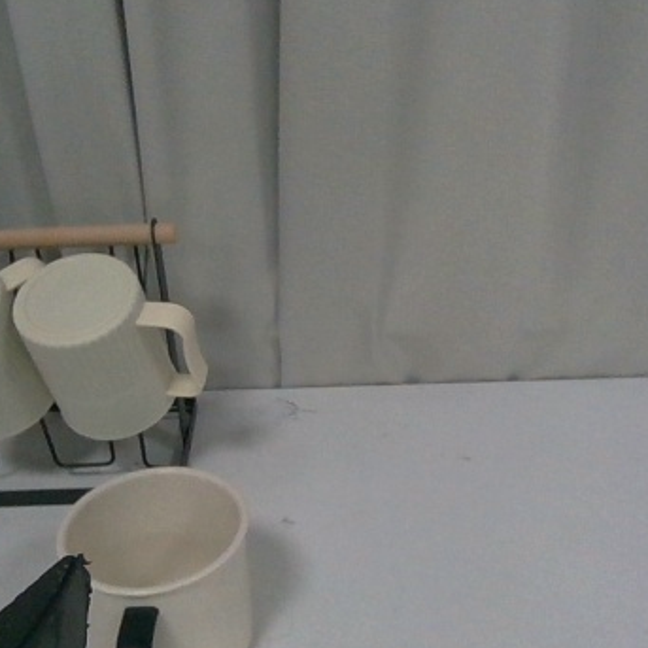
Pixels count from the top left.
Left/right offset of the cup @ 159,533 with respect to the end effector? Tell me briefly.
9.3 centimeters left, roughly.

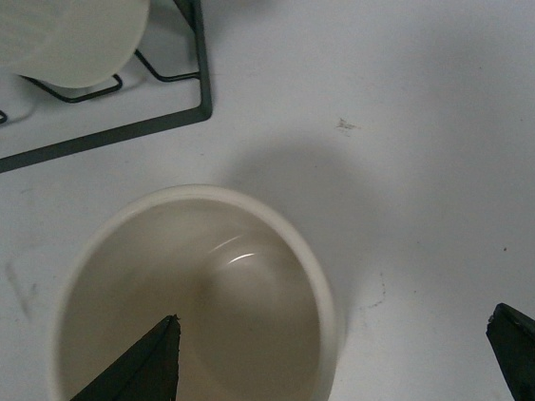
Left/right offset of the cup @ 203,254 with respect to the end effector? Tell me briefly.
5.3 centimeters left, roughly.

